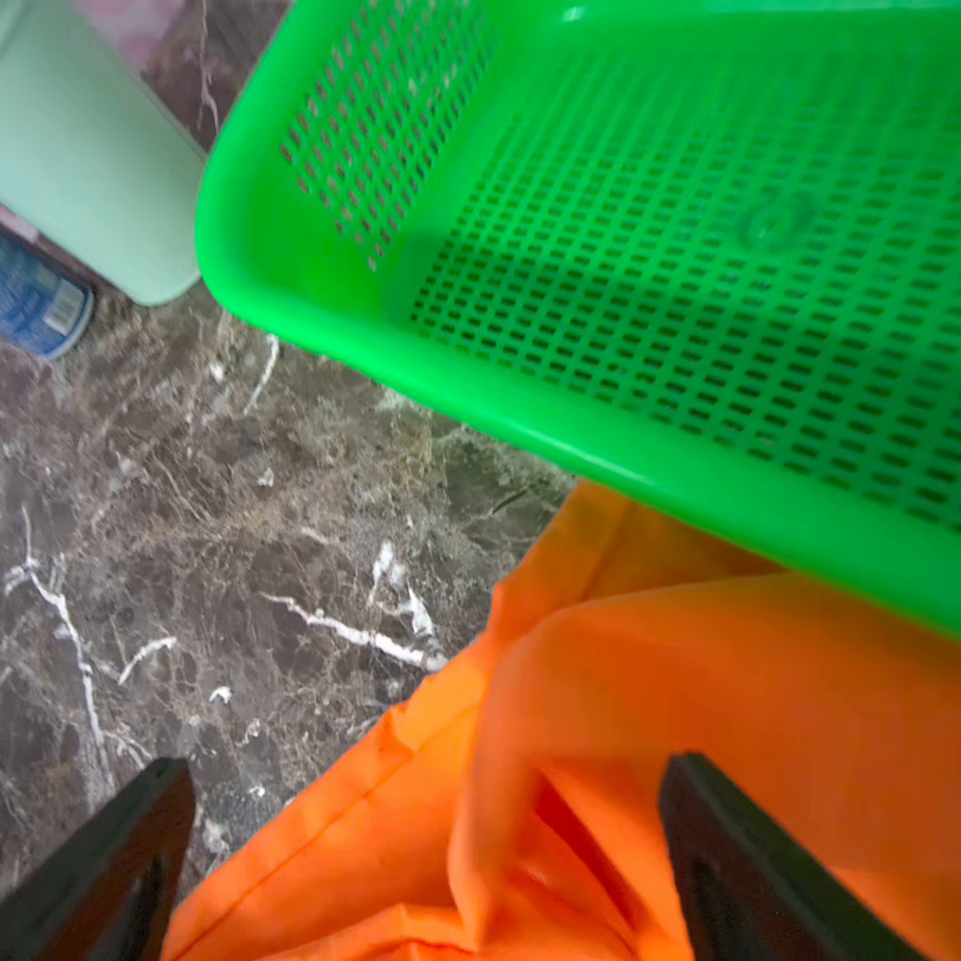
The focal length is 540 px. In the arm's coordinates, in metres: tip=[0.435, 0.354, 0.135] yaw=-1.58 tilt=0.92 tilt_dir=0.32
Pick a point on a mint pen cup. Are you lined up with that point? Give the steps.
Mint pen cup: pixel (1, 82)
Spot straight below the gripper: (548, 755)
Gap right in the picture ≈ -0.203 m
Gap up in the picture ≈ 0.262 m
Picture right, in the arm's axes = (cos(yaw), sin(yaw)) = (cos(-1.58), sin(-1.58)) = (-0.009, -1.000)
Picture up, in the arm's axes = (-sin(yaw), cos(yaw)) = (1.000, -0.009)
Move = gap right * picture right + gap up * picture up = -0.203 * (-0.009, -1.000) + 0.262 * (1.000, -0.009) = (0.264, 0.201) m
New position = tip + move = (0.435, 0.354) + (0.264, 0.201) = (0.699, 0.555) m
Length of the move = sqrt(0.264^2 + 0.201^2) = 0.332 m
Lined up (within 0.02 m)? 0.332 >= 0.02, so no
